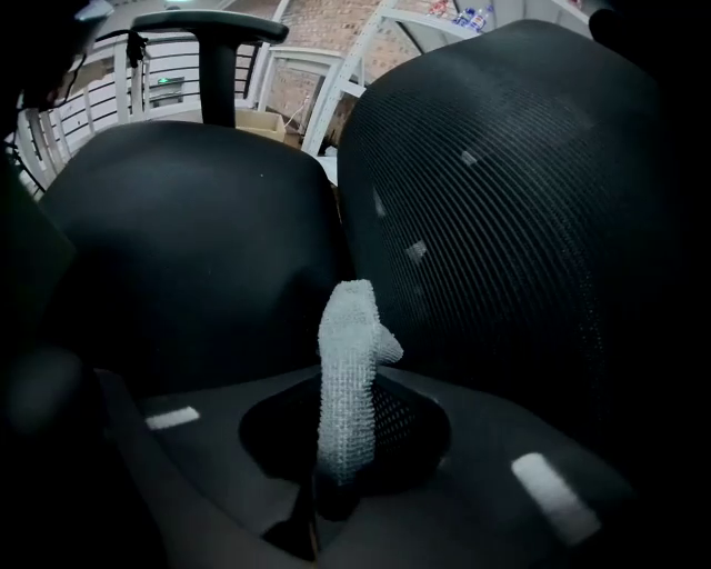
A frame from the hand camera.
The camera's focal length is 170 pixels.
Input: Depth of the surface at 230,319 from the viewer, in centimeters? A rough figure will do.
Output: approximately 10 centimeters
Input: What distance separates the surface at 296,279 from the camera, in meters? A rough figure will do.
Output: approximately 0.15 meters
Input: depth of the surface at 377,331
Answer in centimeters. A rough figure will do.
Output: approximately 9 centimeters
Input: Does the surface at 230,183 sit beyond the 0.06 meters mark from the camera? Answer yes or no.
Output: yes
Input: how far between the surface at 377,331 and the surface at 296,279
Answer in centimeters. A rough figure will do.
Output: approximately 9 centimeters
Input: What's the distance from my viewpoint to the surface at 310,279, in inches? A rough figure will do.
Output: approximately 6 inches
